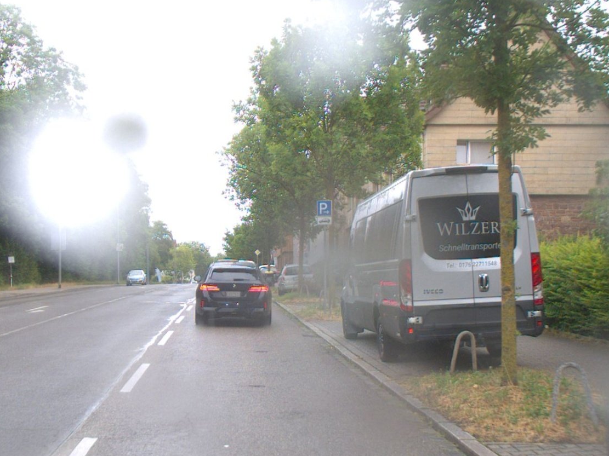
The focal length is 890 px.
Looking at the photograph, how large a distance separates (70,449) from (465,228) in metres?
6.68

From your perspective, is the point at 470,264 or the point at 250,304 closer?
the point at 470,264

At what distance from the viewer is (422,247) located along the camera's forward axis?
474 inches

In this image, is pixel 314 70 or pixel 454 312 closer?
pixel 454 312

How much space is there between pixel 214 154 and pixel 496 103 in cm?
2633

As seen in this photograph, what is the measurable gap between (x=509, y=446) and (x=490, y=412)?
1201 millimetres

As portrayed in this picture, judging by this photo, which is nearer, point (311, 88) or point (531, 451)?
point (531, 451)

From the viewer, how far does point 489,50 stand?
9.03m

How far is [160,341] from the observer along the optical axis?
16582 millimetres

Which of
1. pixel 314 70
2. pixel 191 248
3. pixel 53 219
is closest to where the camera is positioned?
pixel 191 248

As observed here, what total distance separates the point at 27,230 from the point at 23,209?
1836 mm

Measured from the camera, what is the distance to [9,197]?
59453 mm

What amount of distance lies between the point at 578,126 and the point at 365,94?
14627mm

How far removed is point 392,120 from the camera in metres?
26.1

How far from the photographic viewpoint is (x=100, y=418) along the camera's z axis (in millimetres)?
8360

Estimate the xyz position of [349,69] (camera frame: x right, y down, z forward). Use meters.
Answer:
(1.24, -4.16, 24.70)

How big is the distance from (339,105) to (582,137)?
51.8 feet

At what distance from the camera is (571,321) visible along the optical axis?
17.2 metres

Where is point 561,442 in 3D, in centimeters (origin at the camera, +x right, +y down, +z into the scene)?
(212, 169, 745)

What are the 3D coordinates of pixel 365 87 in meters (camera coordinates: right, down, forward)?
(1.75, -3.84, 25.84)

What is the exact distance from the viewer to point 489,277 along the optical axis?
1210 centimetres

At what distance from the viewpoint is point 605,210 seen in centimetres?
1375

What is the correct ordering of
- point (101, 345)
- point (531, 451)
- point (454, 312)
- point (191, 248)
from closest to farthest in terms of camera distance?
point (531, 451) → point (454, 312) → point (101, 345) → point (191, 248)
